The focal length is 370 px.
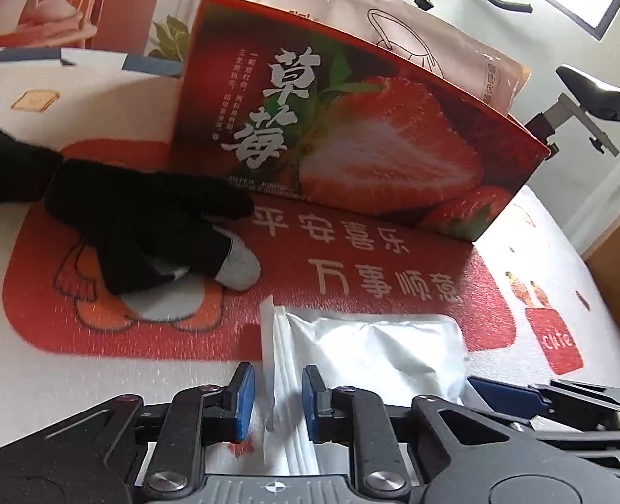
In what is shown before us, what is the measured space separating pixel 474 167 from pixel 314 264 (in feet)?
0.54

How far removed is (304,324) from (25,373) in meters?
0.14

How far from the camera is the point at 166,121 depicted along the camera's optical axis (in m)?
0.29

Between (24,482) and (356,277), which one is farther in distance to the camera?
(356,277)

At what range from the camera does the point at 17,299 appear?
0.453 feet

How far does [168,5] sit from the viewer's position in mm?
593

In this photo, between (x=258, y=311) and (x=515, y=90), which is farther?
(x=515, y=90)

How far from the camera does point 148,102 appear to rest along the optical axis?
0.30m

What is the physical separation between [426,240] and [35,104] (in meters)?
0.38

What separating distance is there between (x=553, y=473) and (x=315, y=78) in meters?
0.22

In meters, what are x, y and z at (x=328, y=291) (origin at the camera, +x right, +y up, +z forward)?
(0.012, -0.025, 0.233)

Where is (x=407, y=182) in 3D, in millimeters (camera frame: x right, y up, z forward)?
(79, 57, 287)

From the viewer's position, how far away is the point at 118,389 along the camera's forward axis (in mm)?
136

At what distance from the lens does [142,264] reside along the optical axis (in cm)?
17.2

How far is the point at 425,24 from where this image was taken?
0.24 metres

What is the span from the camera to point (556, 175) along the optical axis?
100.0 cm

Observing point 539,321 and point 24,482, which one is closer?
point 24,482

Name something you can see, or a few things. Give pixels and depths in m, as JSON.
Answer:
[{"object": "white foil pouch", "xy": [377, 351], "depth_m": 0.191}, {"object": "black glove", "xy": [135, 228], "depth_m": 0.172}, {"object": "open strawberry box", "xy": [358, 149], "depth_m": 0.255}]
